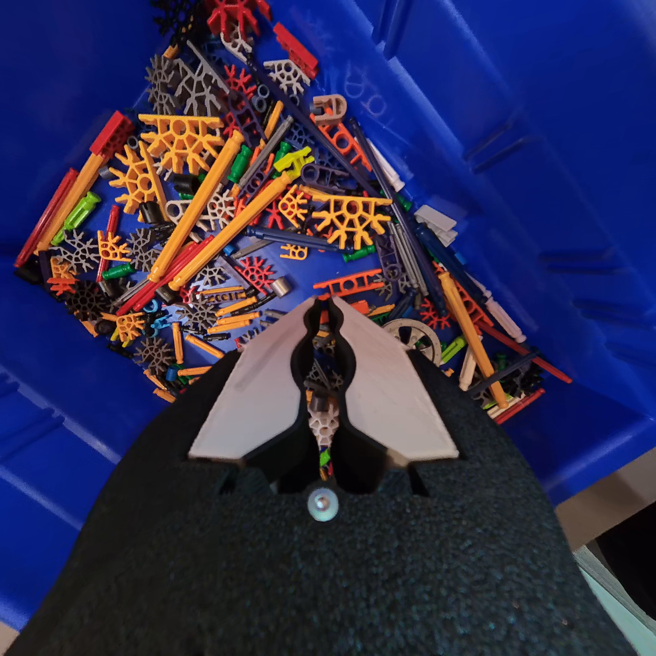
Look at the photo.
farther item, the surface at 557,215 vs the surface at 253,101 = The surface at 253,101
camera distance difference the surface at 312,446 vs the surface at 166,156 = 4 cm
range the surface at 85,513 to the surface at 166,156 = 16 cm
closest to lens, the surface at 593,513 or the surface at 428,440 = The surface at 428,440
